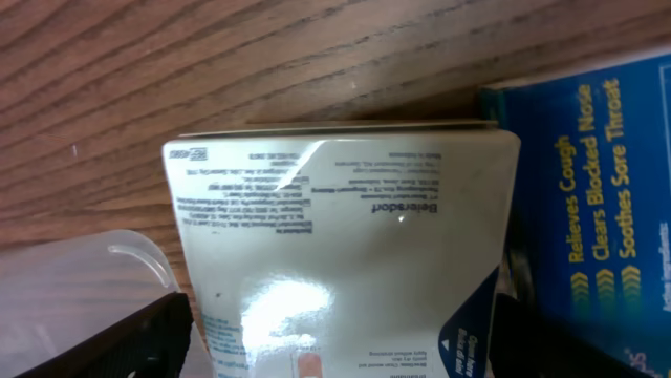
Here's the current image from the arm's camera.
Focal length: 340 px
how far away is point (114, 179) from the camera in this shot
0.141 m.
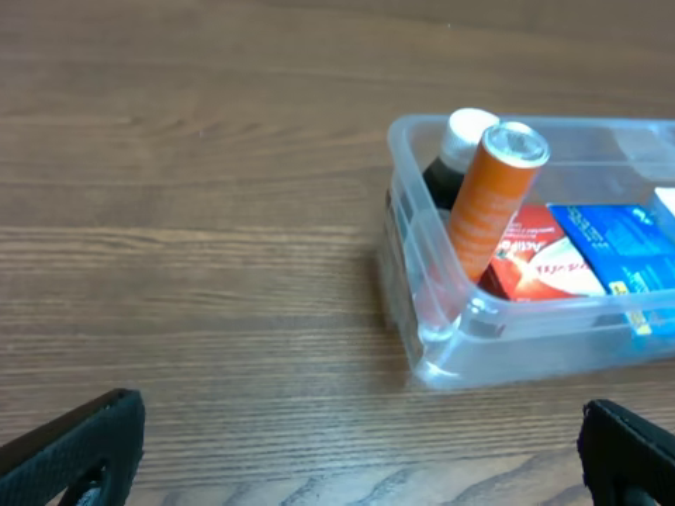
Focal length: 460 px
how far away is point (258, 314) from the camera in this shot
0.273 m.
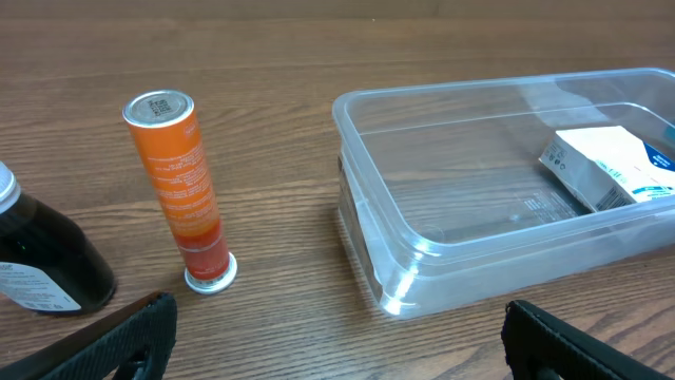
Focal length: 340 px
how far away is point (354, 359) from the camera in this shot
0.209 m.
